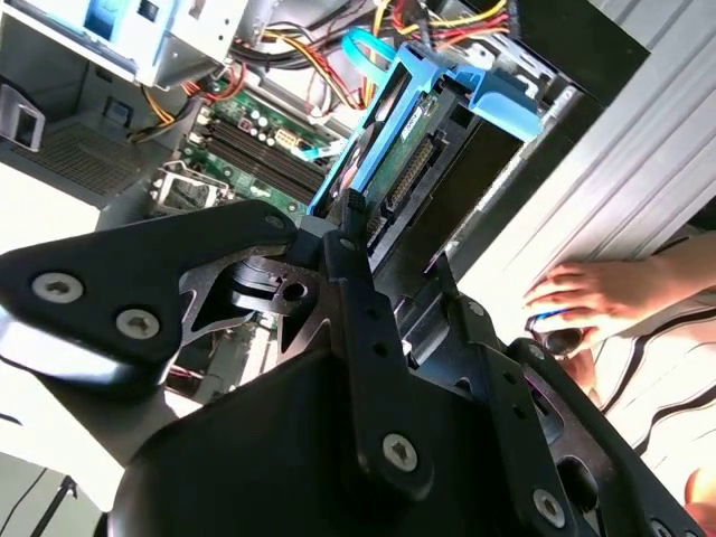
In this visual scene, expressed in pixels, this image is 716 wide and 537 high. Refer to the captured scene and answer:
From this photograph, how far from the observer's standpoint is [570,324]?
494mm

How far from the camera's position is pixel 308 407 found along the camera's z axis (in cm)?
7.4

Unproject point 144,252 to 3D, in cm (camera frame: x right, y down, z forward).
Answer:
(-3.9, -0.3, 8.2)

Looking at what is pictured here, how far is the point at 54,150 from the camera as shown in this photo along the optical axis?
350 mm

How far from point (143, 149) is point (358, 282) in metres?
0.40

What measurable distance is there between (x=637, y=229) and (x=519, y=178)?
295 mm

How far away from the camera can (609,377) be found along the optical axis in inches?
25.00

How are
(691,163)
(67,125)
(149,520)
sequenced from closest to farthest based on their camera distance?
(149,520) < (67,125) < (691,163)

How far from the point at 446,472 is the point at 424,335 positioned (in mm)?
63

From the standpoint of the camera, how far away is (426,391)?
87 millimetres

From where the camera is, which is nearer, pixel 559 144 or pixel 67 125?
pixel 559 144

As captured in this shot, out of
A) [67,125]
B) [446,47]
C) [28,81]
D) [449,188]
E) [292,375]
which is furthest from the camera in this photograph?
[67,125]

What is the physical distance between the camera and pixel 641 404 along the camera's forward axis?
0.59 metres

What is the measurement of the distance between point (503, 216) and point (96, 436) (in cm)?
28.7

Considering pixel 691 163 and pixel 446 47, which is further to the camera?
pixel 691 163

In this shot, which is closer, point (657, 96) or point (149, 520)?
point (149, 520)

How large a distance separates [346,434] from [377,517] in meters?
0.01

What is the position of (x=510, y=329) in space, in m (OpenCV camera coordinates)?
(0.200, 0.082, 0.572)

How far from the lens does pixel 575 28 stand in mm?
248

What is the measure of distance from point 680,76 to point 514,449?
0.49m

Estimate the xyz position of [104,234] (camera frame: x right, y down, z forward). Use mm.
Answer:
(-46, -6, 81)

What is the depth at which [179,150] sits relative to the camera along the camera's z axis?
0.45 m

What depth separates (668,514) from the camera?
83 millimetres
